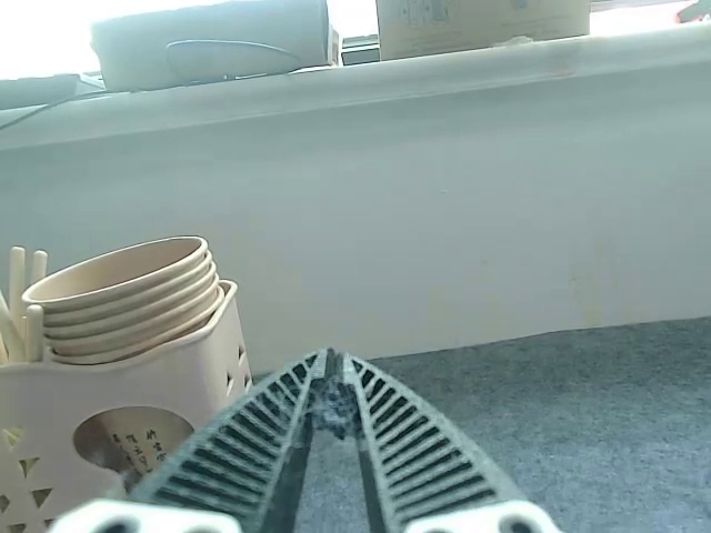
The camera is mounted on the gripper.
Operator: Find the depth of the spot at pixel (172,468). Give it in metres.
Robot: roughly 0.088 m
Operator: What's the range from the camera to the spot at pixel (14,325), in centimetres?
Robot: roughly 19.4 cm
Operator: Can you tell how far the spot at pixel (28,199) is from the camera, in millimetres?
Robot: roughly 444 mm
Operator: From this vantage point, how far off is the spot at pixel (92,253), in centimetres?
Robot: roughly 46.0 cm
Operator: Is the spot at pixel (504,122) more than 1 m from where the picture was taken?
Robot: no
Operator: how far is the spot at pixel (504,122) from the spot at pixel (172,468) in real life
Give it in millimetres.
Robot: roughly 410 mm
